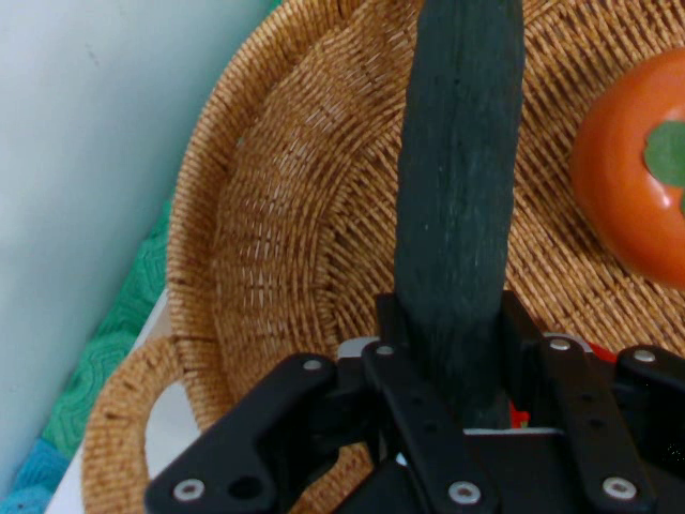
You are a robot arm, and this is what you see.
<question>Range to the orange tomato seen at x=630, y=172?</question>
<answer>approx. 22.5 centimeters</answer>
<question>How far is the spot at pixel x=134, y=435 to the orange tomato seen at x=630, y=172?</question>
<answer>approx. 18.6 centimeters</answer>
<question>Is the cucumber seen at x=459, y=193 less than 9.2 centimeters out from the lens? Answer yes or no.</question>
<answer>no</answer>
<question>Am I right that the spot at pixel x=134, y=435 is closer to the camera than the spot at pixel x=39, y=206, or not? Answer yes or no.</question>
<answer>yes</answer>
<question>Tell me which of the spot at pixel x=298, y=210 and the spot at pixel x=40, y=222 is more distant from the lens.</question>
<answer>the spot at pixel x=40, y=222</answer>
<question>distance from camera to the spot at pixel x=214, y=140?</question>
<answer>approx. 24.1 centimeters</answer>
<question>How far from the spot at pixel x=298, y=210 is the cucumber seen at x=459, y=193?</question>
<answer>approx. 12.1 centimeters</answer>
